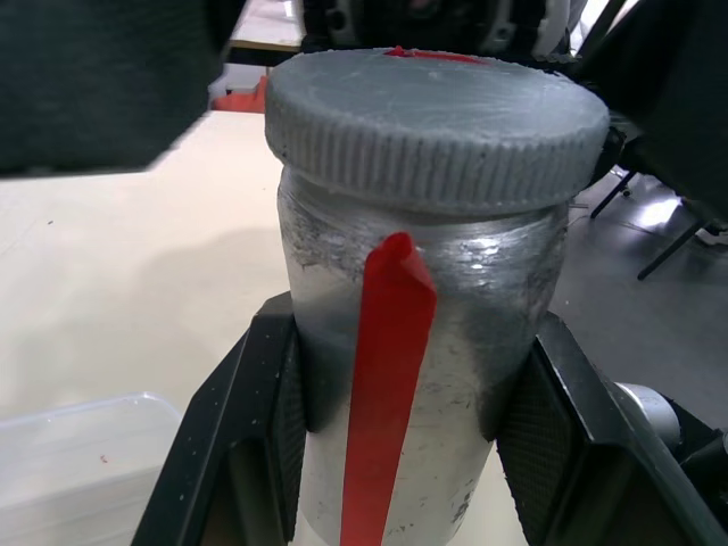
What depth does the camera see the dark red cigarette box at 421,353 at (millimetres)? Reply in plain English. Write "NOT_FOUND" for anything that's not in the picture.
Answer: NOT_FOUND
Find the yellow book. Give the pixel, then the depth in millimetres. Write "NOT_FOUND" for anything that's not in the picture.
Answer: NOT_FOUND
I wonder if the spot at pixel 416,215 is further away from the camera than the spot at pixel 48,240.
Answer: no
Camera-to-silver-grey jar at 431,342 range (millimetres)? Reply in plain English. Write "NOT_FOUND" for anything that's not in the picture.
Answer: Somewhere near 61 millimeters.
